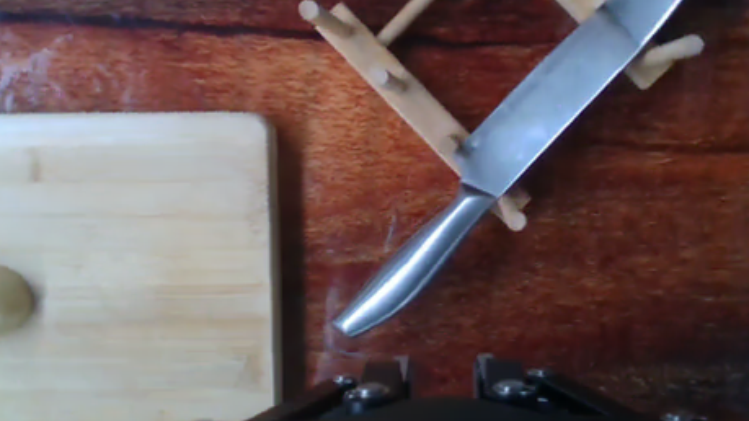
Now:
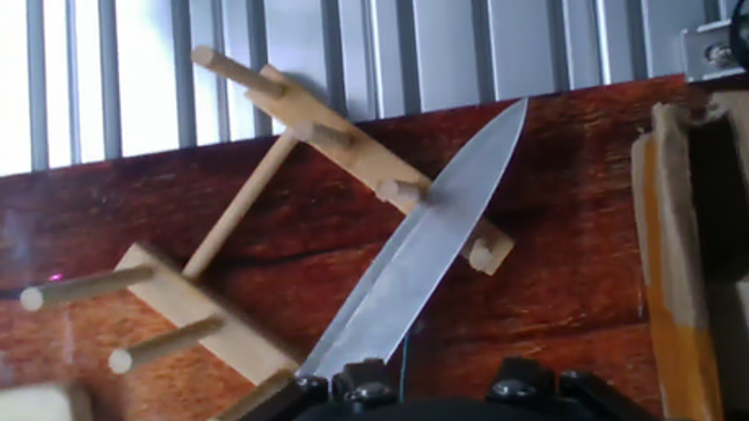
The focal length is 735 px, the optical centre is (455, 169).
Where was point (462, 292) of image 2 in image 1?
[612, 101]
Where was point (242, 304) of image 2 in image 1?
[421, 77]
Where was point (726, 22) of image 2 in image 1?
out of view
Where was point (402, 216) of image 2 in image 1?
[575, 25]
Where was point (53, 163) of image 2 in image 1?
out of view
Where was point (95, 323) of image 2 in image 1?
[287, 70]
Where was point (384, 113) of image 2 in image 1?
out of view
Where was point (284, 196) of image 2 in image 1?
out of view
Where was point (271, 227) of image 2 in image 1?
[455, 13]
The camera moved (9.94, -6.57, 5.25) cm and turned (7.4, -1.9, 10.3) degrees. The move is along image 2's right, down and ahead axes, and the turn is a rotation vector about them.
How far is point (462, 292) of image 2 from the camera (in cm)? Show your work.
In image 1: (612, 101)
Lens distortion: small
Without the rotation = (612, 101) rotated by (-7.4, 1.9, -10.3) degrees = (630, 166)
Parallax in x = 630 - 462 = 168 px
Pixels from centre = 630 - 455 = 175 px
Depth = (focal length * move right - pixels from centre * move ahead) / parallax = (735 * 9.94 - 175 * 5.25) / 168 = (7305.9 - 918.75) / 168 = 6387.15 / 168 = 38.0 cm
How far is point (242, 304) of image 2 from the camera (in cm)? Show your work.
In image 1: (421, 77)
Lens distortion: small
Without the rotation = (421, 77) rotated by (-7.4, 1.9, -10.3) degrees = (438, 177)
Parallax in x = 438 - 242 = 196 px
Pixels from centre = 438 - 455 = -17 px
Depth = (focal length * move right - pixels from centre * move ahead) / parallax = (735 * 9.94 - (-17) * 5.25) / 196 = (7305.9 - (-89.25)) / 196 = 7395.15 / 196 = 37.7 cm
